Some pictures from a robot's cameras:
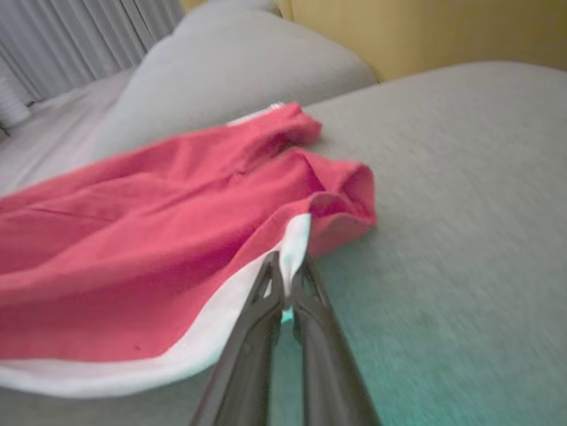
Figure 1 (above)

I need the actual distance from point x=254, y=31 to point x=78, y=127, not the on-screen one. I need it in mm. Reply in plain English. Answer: ~1769 millimetres
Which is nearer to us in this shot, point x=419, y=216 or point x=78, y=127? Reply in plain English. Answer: The nearer one is point x=419, y=216.
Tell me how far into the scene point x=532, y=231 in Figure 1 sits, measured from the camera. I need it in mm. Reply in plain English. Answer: Approximately 148 millimetres.
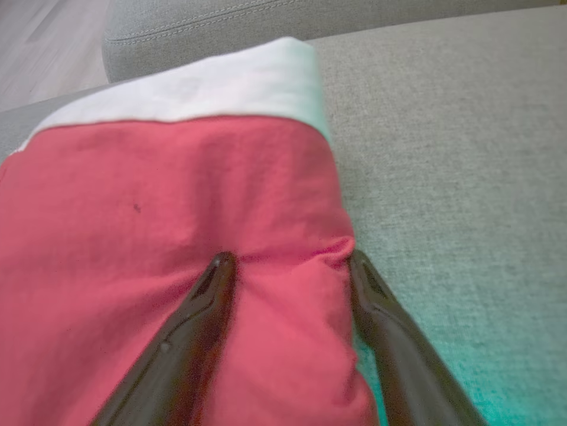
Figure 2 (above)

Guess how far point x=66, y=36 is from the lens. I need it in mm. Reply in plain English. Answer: Roughly 1236 millimetres from the viewpoint.
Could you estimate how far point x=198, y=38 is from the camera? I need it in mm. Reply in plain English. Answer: 336 millimetres.
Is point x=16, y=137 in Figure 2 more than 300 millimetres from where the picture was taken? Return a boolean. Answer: false
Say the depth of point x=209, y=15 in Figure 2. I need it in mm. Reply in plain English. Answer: Looks like 327 millimetres.
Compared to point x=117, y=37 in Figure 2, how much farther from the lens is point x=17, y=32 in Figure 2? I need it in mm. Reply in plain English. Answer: Estimated 1061 millimetres.
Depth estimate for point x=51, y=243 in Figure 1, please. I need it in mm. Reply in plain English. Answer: Depth: 185 millimetres.
